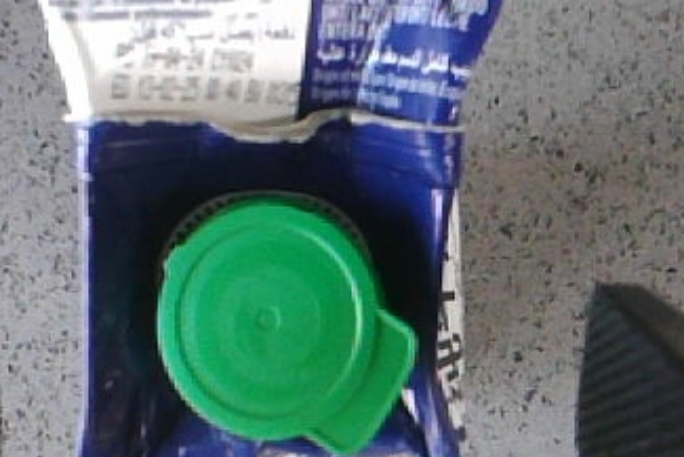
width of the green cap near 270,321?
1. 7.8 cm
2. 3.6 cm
2.
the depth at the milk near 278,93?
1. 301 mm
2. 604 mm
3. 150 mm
3.
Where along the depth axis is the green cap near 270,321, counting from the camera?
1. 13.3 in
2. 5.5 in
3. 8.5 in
2.
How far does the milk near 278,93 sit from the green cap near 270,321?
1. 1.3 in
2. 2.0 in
1.
